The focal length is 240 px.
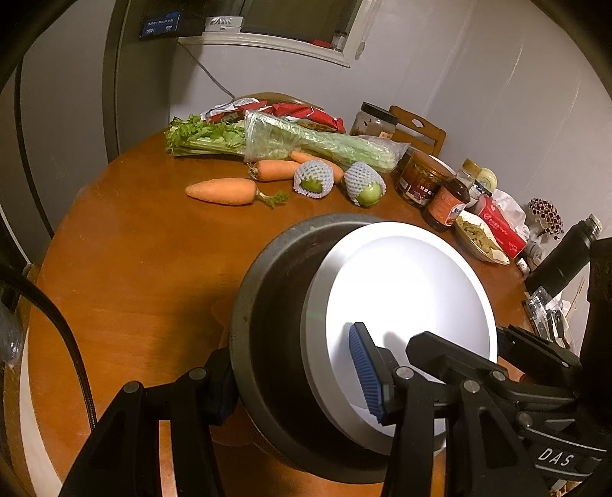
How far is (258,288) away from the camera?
0.093 m

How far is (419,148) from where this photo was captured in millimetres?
1111

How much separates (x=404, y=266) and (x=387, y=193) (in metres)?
0.343

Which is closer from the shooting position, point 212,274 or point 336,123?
point 212,274

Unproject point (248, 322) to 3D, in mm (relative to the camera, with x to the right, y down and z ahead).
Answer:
(-21, 21, 86)

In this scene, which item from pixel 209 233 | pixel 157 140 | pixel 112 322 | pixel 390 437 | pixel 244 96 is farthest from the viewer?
pixel 244 96

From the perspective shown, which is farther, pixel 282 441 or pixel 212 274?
pixel 212 274

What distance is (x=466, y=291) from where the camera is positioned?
112 millimetres

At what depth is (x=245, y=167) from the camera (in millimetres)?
336

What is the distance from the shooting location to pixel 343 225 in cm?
12.2

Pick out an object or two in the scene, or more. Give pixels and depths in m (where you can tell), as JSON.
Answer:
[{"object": "round wooden table", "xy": [134, 267], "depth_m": 0.181}, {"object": "dark grey bowl", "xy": [267, 291], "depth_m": 0.098}, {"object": "white plate", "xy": [406, 291], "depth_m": 0.129}, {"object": "black bottle", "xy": [562, 255]}]

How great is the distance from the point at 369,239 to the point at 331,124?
35.9cm

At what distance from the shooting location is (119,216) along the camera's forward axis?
0.211 m

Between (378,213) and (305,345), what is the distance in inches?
12.74

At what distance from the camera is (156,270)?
0.614 ft

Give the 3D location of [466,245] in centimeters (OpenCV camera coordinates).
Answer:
(31.7, -4.2, 37.7)

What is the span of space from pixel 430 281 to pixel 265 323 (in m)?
0.097

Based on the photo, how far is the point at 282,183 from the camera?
0.329 m
